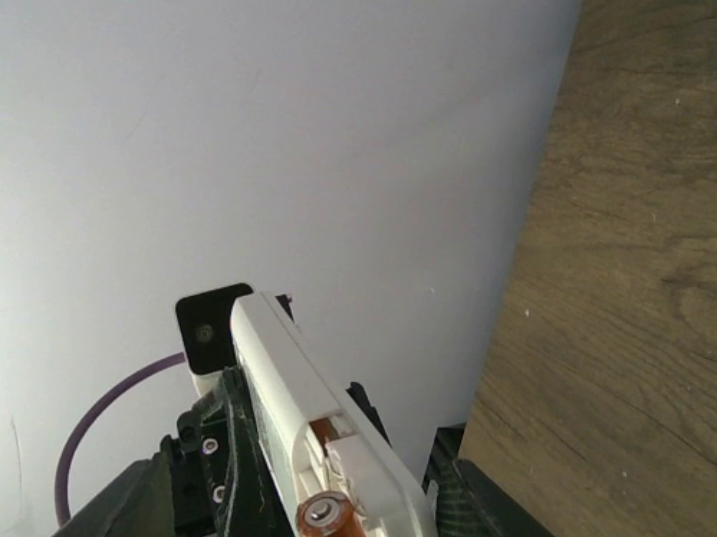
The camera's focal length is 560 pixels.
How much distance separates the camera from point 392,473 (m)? about 0.098 meters
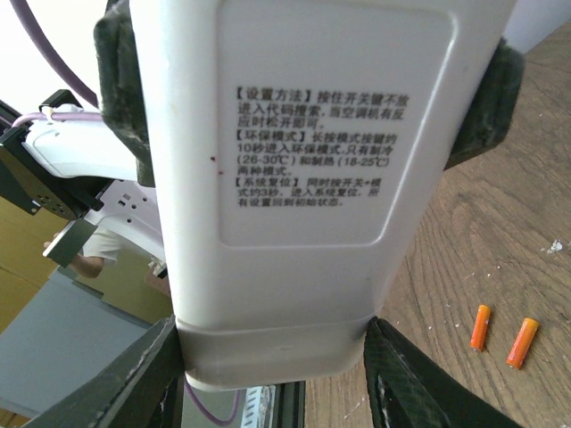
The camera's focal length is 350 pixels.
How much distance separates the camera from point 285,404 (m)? about 0.459 meters
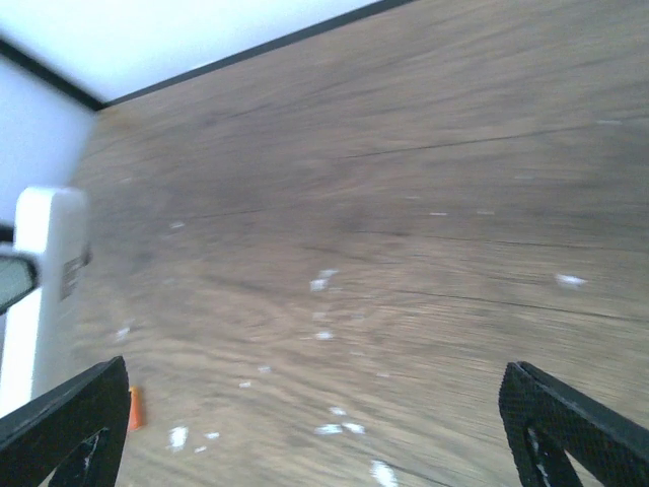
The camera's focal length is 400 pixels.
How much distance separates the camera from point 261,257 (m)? about 0.377 meters
